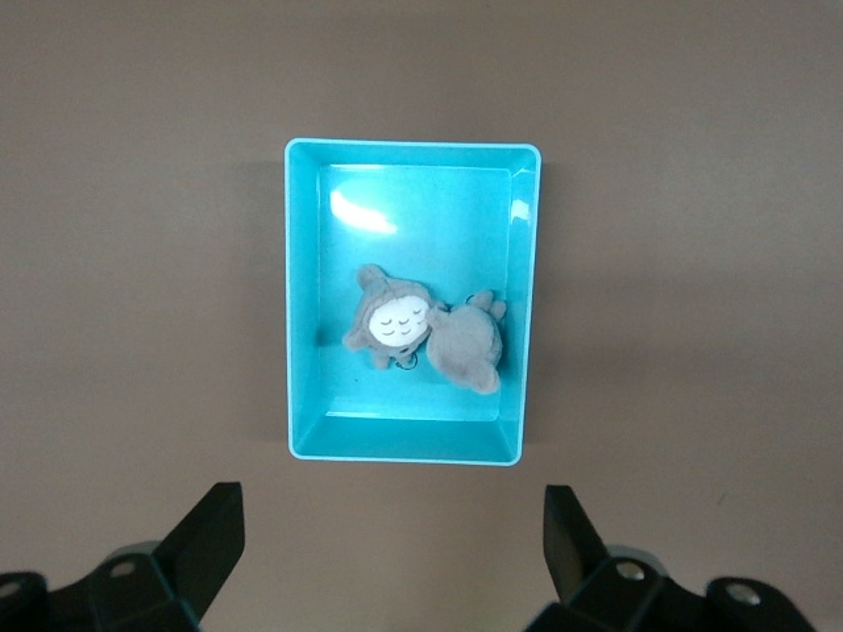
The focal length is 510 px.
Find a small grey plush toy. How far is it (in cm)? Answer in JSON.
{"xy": [464, 342], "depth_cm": 53.8}
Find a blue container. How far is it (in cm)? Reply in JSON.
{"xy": [440, 213], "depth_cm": 58.6}
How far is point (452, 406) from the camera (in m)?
0.625
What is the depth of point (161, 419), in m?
0.626
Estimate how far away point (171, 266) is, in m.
0.595
